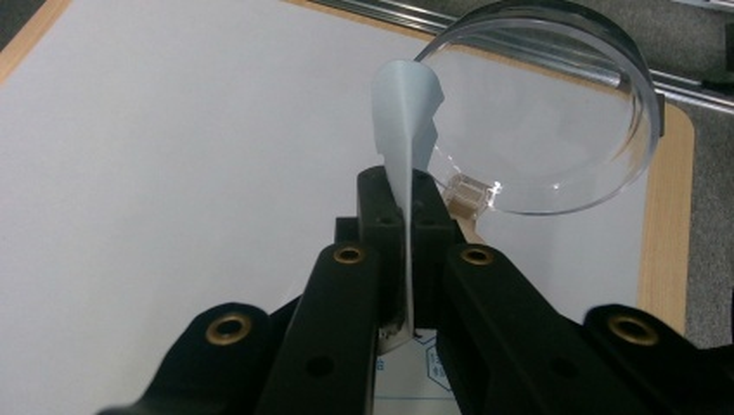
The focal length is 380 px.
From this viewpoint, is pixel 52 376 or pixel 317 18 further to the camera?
pixel 317 18

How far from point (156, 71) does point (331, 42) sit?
14.7 cm

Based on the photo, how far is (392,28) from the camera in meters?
0.330

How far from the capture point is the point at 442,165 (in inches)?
6.12

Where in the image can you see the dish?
(556, 121)

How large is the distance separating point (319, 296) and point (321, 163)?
223 mm

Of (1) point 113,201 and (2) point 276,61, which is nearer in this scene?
(1) point 113,201

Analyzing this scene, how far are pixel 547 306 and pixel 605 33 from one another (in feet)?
0.237

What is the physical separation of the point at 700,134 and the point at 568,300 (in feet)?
3.901

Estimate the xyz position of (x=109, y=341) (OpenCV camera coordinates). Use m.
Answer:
(-0.163, 0.085, 0.236)

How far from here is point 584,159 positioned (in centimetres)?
12.8

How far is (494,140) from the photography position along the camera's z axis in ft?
0.459

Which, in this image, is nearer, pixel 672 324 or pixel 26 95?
pixel 672 324

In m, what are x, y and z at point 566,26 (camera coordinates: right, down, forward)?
(0.049, -0.044, 0.091)

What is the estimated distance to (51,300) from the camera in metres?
0.244

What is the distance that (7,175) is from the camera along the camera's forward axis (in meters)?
0.274

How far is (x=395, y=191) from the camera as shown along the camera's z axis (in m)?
0.101

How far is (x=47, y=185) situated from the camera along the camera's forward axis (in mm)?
272
